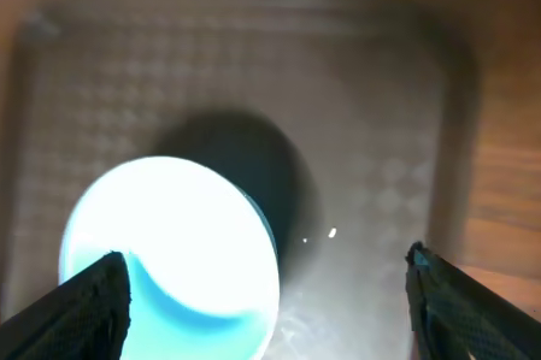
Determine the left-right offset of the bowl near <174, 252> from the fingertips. left 53 mm
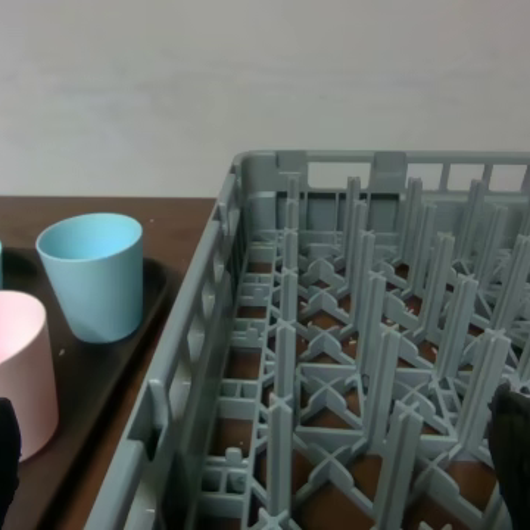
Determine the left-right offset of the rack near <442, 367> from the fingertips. right 129 mm
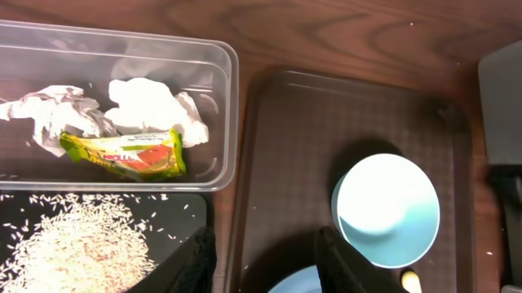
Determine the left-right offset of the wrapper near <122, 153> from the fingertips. left 139 mm
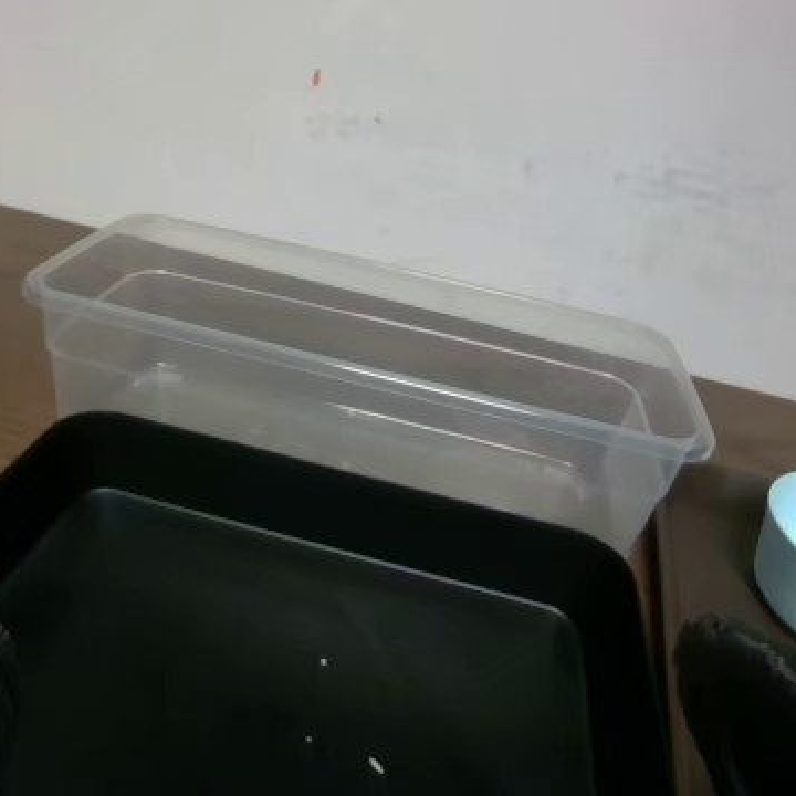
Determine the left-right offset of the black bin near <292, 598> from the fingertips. left 23 mm
